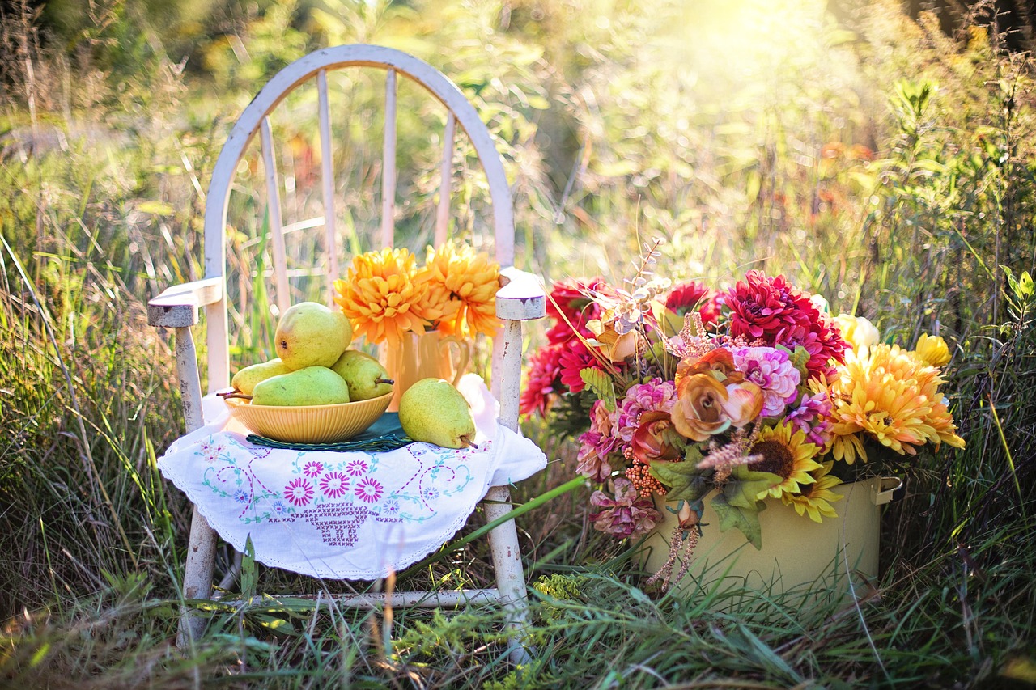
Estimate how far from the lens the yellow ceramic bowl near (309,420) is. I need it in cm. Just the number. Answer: 80.9
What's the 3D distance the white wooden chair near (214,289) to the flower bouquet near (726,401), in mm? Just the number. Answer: 539
